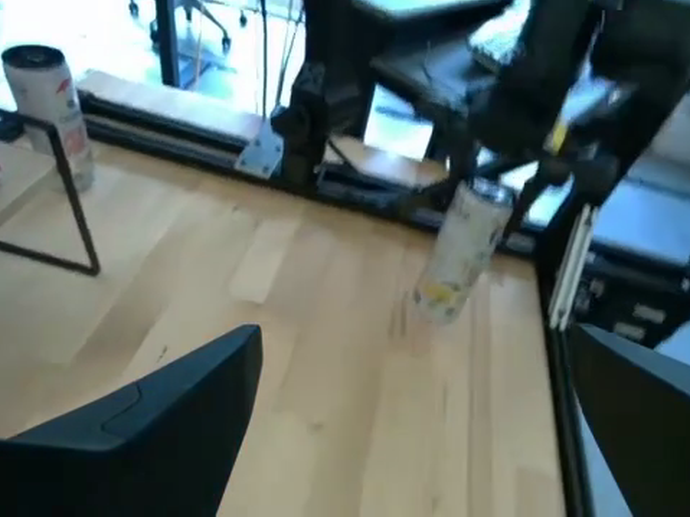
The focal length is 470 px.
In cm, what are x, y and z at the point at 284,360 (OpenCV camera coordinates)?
(-6.0, 10.3, 47.0)

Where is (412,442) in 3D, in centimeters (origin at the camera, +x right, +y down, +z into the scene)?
(6.4, 17.3, 43.2)

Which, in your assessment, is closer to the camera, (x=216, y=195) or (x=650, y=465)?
(x=650, y=465)

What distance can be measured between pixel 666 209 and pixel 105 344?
8.942 ft

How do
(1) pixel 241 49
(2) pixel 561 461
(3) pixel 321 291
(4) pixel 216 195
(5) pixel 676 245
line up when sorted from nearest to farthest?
(2) pixel 561 461
(3) pixel 321 291
(4) pixel 216 195
(5) pixel 676 245
(1) pixel 241 49

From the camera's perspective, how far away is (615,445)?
0.09 meters

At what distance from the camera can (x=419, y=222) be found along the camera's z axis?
2.084ft

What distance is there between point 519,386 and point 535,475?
9.5 cm

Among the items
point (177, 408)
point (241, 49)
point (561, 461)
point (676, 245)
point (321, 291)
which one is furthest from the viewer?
point (241, 49)

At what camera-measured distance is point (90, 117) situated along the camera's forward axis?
675mm

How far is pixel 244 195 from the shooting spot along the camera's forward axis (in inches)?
24.77

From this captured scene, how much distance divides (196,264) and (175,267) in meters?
0.02

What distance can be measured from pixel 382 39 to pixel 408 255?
1.439 ft

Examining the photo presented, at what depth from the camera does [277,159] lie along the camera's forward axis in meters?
0.66

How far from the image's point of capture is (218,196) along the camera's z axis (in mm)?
618

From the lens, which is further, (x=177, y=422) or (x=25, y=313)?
(x=25, y=313)

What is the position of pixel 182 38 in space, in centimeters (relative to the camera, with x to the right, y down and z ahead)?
(-92.1, -125.1, 268.5)

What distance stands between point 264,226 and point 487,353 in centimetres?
31.1

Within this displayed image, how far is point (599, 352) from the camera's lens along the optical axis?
89 millimetres

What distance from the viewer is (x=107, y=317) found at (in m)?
0.47

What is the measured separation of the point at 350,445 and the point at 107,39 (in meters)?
2.82

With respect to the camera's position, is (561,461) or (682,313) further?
(682,313)

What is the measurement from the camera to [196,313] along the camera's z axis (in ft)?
1.61
